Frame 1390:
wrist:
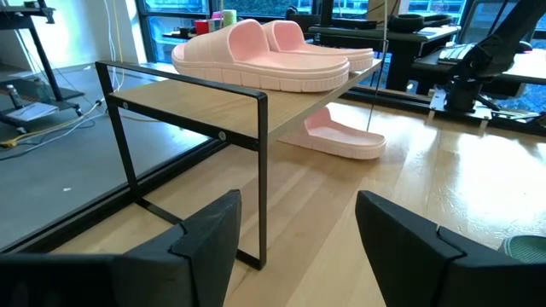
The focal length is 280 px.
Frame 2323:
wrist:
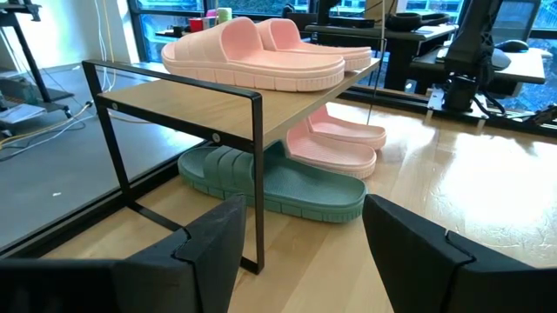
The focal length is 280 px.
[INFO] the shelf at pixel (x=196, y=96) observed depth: 272 mm
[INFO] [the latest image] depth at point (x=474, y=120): 606 mm
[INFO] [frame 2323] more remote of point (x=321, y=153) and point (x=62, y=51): point (x=62, y=51)
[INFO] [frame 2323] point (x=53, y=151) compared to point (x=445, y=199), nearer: point (x=445, y=199)
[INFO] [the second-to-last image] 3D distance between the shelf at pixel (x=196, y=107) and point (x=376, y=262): 208 mm
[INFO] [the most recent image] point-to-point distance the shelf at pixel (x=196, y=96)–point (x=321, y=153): 216 mm
